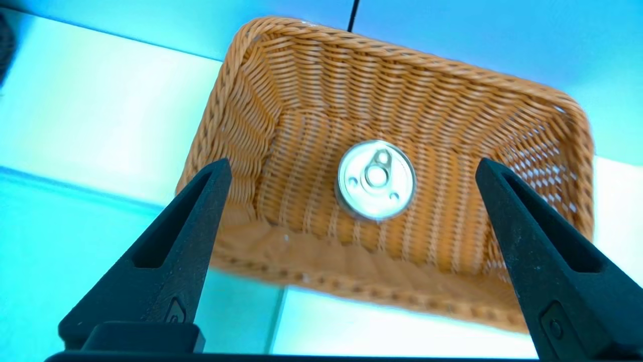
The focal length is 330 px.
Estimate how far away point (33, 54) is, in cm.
32.7
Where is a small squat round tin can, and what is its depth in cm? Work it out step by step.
Position in the image: (376, 175)
Endpoints: (368, 219), (385, 141)
Size in pixels = √((385 − 368)² + (219 − 141)²) = 80 px
True size ≈ 6.9 cm
Depth = focal length × true size ÷ size in pixels = 330 × 6.9 ÷ 80 = 28.5 cm
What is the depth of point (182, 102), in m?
0.327
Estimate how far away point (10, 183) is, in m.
0.287
